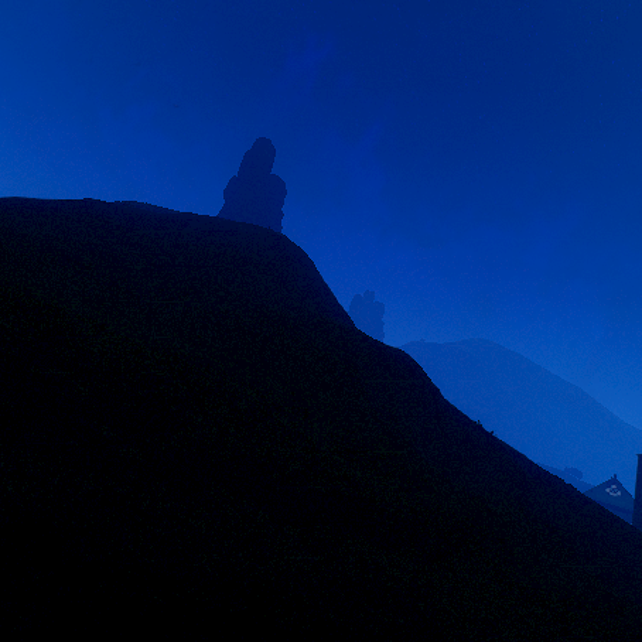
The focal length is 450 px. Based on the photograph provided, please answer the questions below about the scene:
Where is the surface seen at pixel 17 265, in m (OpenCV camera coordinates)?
(-14.62, -2.68, 20.13)

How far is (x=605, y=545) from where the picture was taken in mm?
27912

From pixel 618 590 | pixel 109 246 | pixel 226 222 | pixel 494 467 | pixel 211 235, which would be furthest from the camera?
pixel 226 222

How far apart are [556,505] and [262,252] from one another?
2935 cm

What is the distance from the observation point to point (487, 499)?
79.2 feet

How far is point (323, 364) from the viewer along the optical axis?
82.7 ft

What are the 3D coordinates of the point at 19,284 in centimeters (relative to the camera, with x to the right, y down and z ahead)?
(-1210, -144, 1678)

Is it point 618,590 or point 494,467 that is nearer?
point 618,590

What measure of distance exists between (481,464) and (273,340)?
15.8 m

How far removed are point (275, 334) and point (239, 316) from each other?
288cm

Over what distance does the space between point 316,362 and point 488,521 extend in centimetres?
1049

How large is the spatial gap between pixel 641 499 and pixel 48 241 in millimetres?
64031

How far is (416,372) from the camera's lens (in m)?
33.5

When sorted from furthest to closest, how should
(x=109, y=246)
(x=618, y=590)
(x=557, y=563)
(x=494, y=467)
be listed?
(x=494, y=467) → (x=109, y=246) → (x=618, y=590) → (x=557, y=563)

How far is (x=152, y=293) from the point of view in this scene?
86.7 feet

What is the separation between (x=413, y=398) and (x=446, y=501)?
1180cm

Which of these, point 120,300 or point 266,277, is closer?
point 120,300

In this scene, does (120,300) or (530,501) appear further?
(530,501)

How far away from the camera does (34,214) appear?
100 feet

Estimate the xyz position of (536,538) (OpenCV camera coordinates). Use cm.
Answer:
(938, 954, 2194)

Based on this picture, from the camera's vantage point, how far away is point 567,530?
26.2m

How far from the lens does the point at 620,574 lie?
2506 centimetres

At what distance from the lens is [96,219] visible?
33.7 metres
